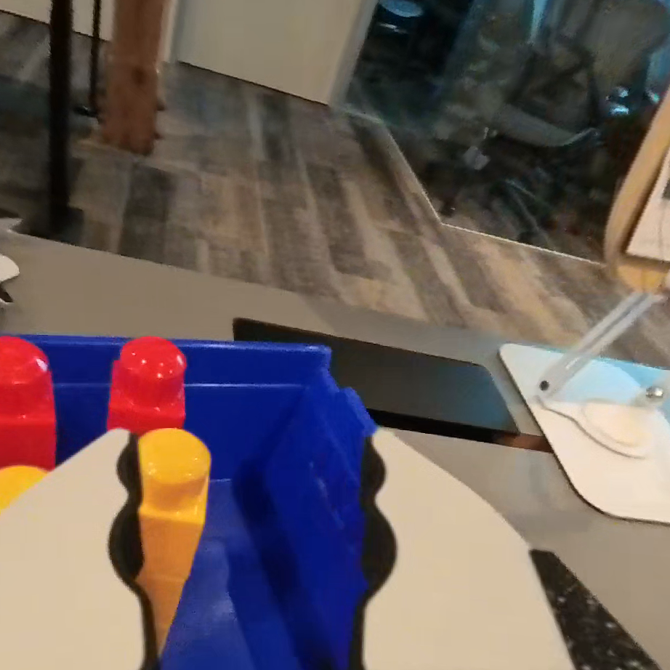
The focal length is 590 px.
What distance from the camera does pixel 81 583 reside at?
0.075 m

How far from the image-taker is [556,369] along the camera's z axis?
1.840 ft

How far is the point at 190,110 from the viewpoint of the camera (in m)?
3.054

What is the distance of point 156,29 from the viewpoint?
2230 mm

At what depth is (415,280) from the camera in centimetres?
239.5

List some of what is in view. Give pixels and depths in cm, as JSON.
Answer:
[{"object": "orange block", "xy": [172, 503], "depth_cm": 19.4}, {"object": "blue bin", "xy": [234, 376], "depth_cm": 32.2}]

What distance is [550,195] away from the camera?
12.328 ft

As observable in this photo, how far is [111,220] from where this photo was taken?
6.477 ft

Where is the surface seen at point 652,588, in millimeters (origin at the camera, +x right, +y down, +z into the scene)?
(227, 187, 428)

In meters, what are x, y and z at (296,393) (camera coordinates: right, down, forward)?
(-0.025, 0.037, 0.345)

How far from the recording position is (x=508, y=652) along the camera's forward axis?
72 millimetres
